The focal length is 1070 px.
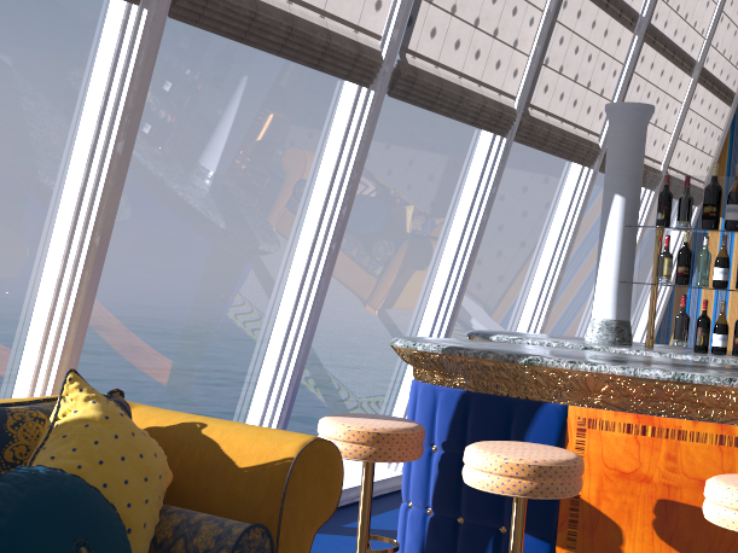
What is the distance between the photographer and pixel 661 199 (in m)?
4.93

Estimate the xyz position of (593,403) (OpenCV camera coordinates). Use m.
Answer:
(0.80, 0.45, 3.77)

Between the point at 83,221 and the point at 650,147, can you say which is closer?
the point at 83,221

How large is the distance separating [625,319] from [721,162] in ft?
18.4

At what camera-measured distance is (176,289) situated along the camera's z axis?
24856mm

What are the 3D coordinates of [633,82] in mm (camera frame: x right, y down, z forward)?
(1891, -1383, 7698)

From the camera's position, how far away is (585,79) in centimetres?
697

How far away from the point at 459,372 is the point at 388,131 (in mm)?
23612

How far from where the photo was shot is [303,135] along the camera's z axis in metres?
26.3

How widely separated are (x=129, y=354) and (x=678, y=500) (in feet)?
72.0

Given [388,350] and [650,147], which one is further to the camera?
[388,350]

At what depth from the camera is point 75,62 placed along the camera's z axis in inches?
937

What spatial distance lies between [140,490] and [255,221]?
2312 cm

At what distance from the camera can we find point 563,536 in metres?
3.81

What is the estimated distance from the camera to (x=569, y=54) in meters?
6.66

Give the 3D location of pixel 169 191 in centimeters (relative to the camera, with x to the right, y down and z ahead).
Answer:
(-454, -193, 2461)

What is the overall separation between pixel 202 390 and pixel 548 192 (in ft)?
36.4

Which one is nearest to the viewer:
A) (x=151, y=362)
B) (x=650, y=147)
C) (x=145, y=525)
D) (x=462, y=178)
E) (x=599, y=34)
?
(x=145, y=525)

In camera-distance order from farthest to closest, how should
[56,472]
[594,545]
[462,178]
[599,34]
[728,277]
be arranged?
[462,178], [599,34], [728,277], [594,545], [56,472]

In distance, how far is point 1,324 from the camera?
23.0 meters

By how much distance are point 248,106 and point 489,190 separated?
1990 centimetres

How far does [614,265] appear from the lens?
5014 mm

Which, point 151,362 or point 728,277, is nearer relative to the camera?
point 728,277
